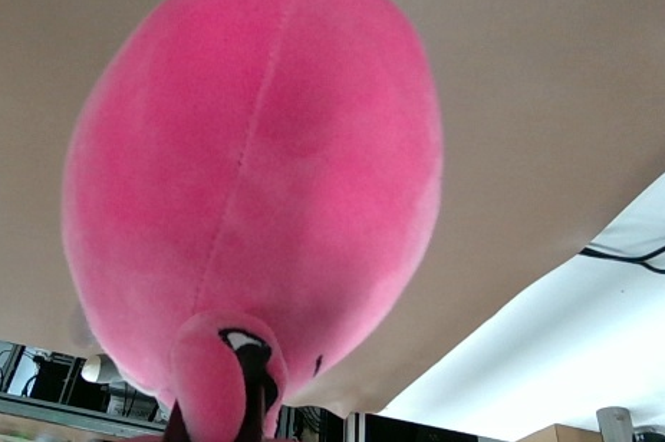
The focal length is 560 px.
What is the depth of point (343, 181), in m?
0.179
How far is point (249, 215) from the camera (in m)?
0.169
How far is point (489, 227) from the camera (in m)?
0.727
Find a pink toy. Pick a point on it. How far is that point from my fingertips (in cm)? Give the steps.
Where the fingertips would meet: pixel (220, 440), depth ~ 16.4 cm
Pink toy: pixel (253, 181), depth ~ 17.1 cm
Ahead = object depth - fingertip depth = 17.1 - 16.4 = 0.7 cm
Right of the fingertips ~ 1.0 cm
Down from the fingertips ~ -7.7 cm
Total distance = sqrt(ahead**2 + right**2 + down**2) = sqrt(0.7**2 + 1.0**2 + (-7.7)**2) = 7.8 cm
